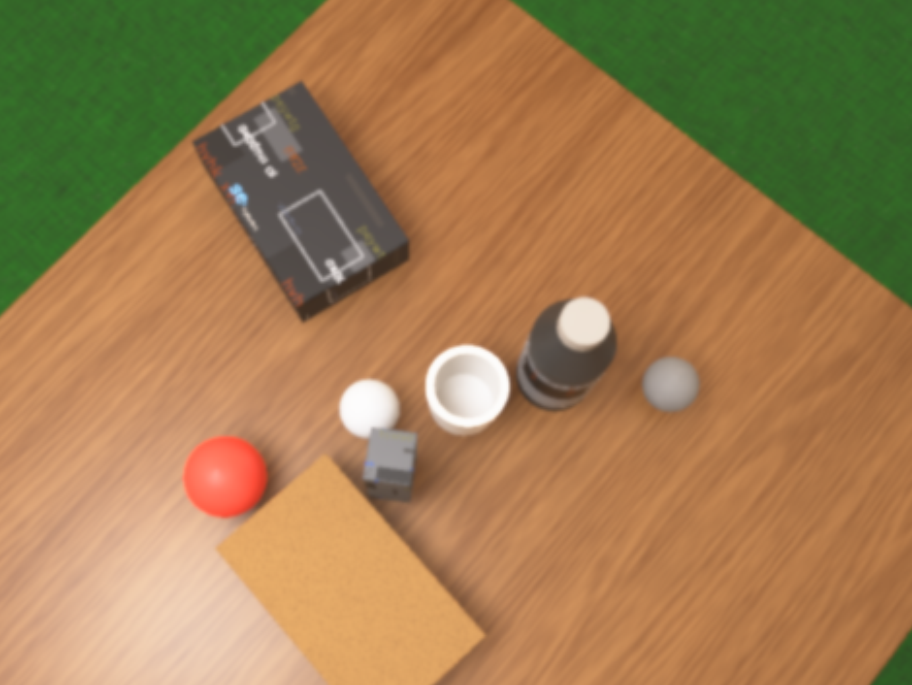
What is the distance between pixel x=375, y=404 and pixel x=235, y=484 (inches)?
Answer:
4
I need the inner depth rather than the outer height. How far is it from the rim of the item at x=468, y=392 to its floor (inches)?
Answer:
2
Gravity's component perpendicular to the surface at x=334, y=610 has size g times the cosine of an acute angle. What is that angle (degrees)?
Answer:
0
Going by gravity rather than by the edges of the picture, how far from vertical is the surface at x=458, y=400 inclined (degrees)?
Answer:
90
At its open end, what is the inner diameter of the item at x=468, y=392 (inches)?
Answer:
2
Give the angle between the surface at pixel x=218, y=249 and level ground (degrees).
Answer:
0
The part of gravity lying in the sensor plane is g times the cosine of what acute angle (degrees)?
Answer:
73
